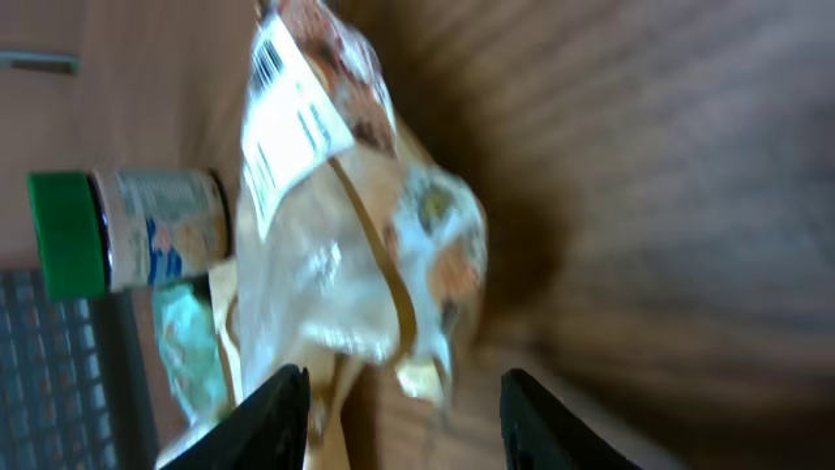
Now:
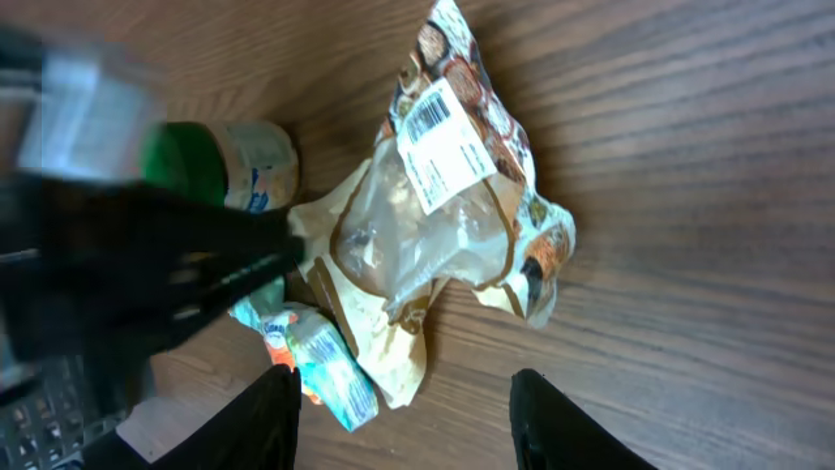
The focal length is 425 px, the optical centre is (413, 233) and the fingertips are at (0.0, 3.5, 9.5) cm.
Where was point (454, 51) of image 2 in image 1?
out of view
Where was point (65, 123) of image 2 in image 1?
out of view
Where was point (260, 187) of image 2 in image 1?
[162, 242]
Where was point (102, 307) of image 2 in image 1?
out of view
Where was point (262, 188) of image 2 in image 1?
[166, 244]
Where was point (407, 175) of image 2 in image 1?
[246, 179]
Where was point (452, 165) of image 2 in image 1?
[283, 146]
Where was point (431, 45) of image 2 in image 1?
out of view
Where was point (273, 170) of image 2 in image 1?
[181, 220]
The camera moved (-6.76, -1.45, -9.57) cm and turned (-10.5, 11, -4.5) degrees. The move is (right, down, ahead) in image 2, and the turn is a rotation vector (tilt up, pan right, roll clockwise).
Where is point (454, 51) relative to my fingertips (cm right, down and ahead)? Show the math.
In image 1: out of view, so can't triangulate
Estimated depth ≈ 18.4 cm
Right of the camera = (x − centre x) × depth / focal length = (454 − 413) × 18.4 / 425 = 1.8 cm
Down from the camera = (y − centre y) × depth / focal length = (51 − 233) × 18.4 / 425 = -7.9 cm
From the fingertips = (right, down, depth) − fingertips = (1.8, -7.9, 18.4) − (0.0, 3.5, 9.5) = (1.8, -11.4, 8.9) cm
Between the fingers? no
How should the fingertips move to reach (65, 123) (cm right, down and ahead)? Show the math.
In image 1: out of view, so can't triangulate
Estimated depth ≈ 14.7 cm
Right of the camera ≈ -12.2 cm
Down from the camera ≈ -3.9 cm
From the fingertips = (right, down, depth) − fingertips = (-12.2, -3.9, 14.7) − (0.0, 3.5, 9.5) = (-12.2, -7.4, 5.2) cm
Between the fingers? no
